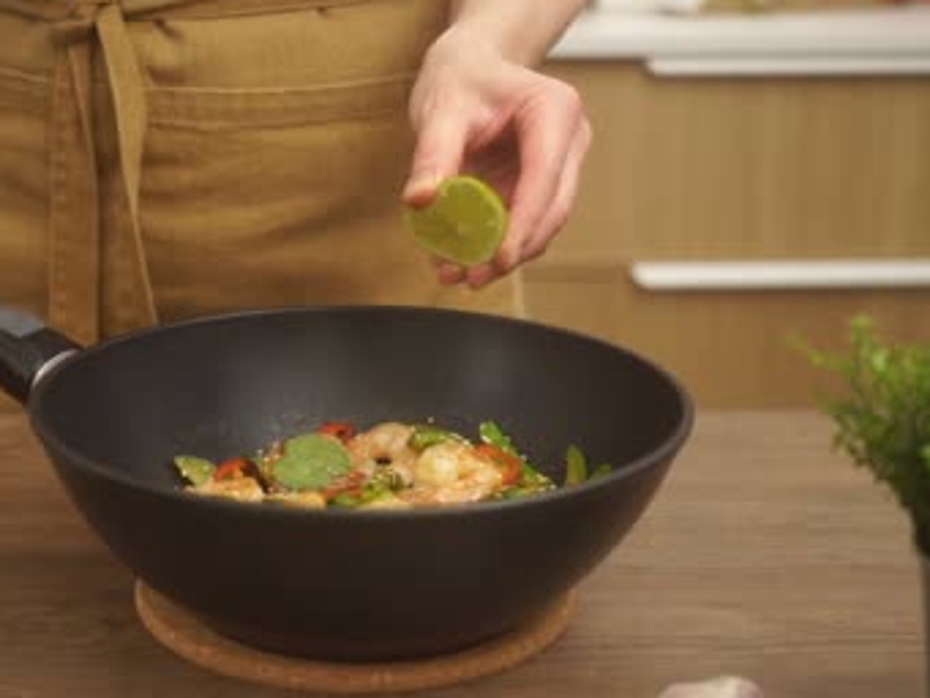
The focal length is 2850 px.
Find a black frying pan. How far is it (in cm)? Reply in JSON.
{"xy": [279, 399], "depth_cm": 131.9}
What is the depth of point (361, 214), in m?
1.51
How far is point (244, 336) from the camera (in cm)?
131.0
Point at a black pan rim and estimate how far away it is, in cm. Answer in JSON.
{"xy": [361, 513], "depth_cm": 105.4}
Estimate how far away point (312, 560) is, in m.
1.07
